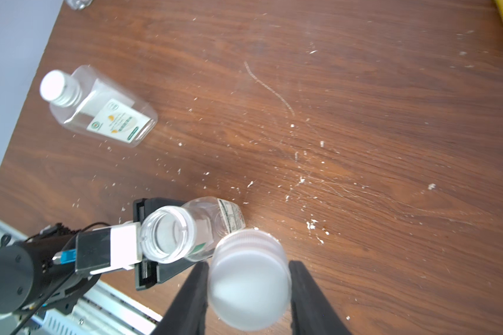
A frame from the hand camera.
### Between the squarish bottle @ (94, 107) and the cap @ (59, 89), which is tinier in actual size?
cap

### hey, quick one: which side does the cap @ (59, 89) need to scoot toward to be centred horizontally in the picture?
right

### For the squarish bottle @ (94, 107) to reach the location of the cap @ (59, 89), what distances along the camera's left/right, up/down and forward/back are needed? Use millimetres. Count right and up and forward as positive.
[-20, 14, -35]

